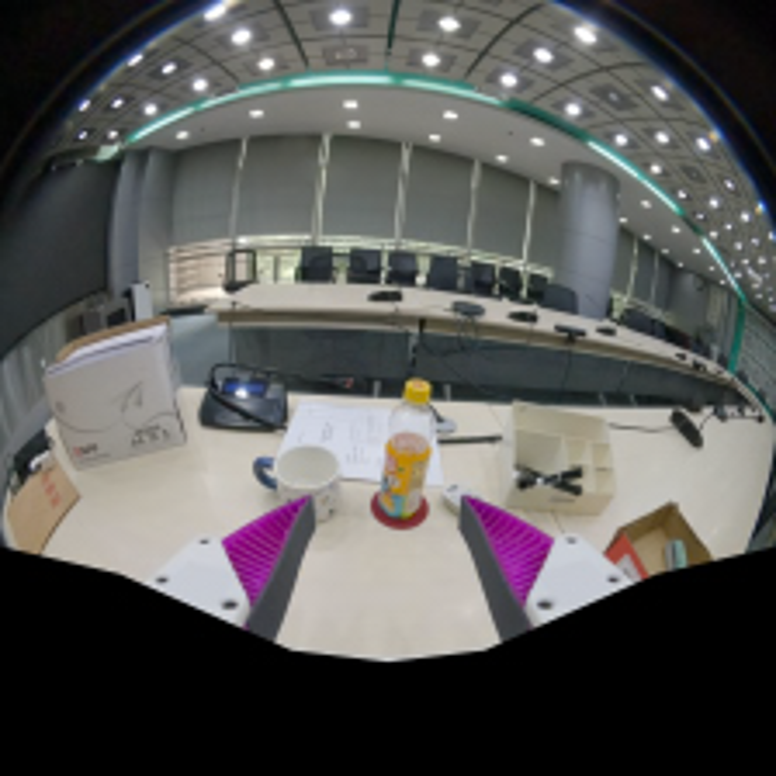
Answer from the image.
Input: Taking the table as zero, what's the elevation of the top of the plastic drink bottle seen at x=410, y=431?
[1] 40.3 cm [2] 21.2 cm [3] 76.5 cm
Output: [2]
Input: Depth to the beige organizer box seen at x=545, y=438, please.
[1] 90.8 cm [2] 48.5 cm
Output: [2]
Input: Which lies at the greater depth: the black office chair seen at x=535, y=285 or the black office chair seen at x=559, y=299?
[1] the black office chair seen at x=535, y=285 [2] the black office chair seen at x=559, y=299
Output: [1]
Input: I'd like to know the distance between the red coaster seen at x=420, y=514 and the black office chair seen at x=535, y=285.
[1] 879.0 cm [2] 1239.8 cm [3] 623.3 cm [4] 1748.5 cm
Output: [3]
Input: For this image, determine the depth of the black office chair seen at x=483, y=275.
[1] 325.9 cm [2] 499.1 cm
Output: [2]
